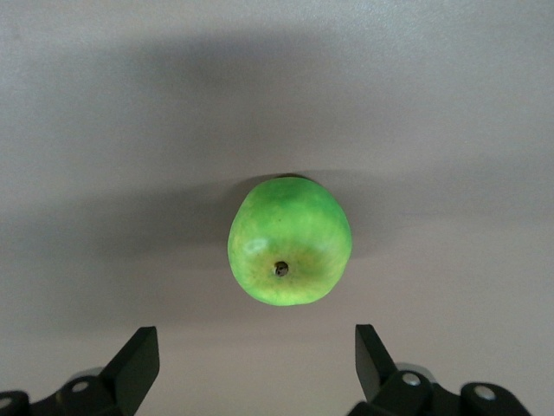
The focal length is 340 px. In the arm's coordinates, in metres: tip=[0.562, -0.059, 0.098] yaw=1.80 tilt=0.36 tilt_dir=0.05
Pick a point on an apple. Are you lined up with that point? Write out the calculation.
Apple: at (289, 241)
Going straight down, the gripper lands at: (264, 279)
Gap right in the picture: about 0.015 m
Gap up in the picture: about 0.024 m
Picture right, in the arm's axes = (cos(yaw), sin(yaw)) = (cos(1.80), sin(1.80)) = (-0.227, 0.974)
Picture up, in the arm's axes = (-sin(yaw), cos(yaw)) = (-0.974, -0.227)
Move = gap right * picture right + gap up * picture up = 0.015 * (-0.227, 0.974) + 0.024 * (-0.974, -0.227) = (-0.027, 0.009) m
New position = tip + move = (0.562, -0.059) + (-0.027, 0.009) = (0.535, -0.050) m
Length of the move = sqrt((-0.027)^2 + 0.009^2) = 0.028 m
Lined up (within 0.02 m)? 0.028 >= 0.02, so no
